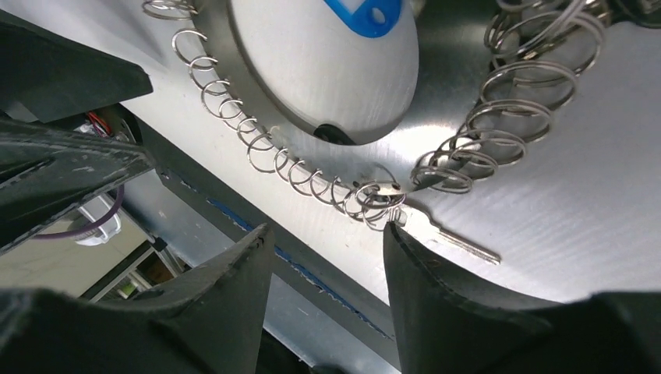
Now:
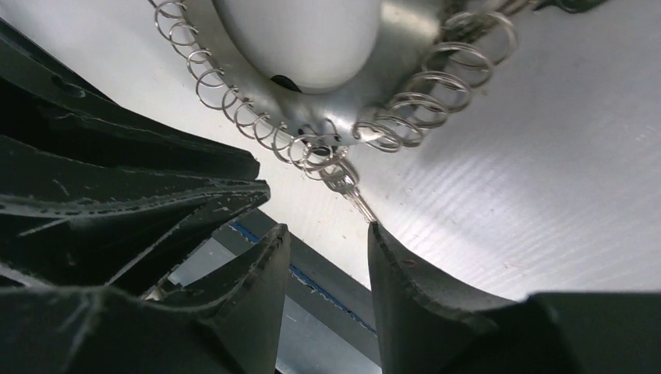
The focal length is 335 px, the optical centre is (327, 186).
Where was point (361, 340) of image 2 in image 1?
[370, 338]
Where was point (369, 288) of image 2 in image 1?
[374, 293]
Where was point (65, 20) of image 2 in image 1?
[70, 29]
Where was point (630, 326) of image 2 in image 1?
on the gripper
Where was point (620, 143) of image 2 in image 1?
[626, 179]
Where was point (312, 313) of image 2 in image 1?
[322, 310]
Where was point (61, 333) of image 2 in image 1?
on the gripper
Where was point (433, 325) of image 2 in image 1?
on the gripper
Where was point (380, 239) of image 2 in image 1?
on the gripper
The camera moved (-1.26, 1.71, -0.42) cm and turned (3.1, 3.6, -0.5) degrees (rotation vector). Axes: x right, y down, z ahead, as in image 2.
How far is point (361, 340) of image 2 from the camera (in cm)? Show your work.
Match in image 1: (370, 338)
Lens distortion: small
Corrected for the turn = (370, 338) rotated by (-3.1, -3.6, 0.5) degrees = (348, 360)
Parallax in y = 360 - 340 = 20 px
Pixels from centre = 360 - 186 = 174 px
Depth = (focal length * move down - pixels from centre * move ahead) / parallax = (335 * 1.71 - 174 * (-0.42)) / 20 = (572.85 - (-73.08)) / 20 = 645.93 / 20 = 32.3 cm
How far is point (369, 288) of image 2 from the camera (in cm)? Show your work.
Match in image 1: (374, 293)
Lens distortion: small
Corrected for the turn = (374, 293) rotated by (-3.1, -3.6, 0.5) degrees = (352, 313)
Parallax in y = 313 - 288 = 25 px
Pixels from centre = 313 - 186 = 127 px
Depth = (focal length * move down - pixels from centre * move ahead) / parallax = (335 * 1.71 - 127 * (-0.42)) / 25 = (572.85 - (-53.34)) / 25 = 626.19 / 25 = 25.0 cm
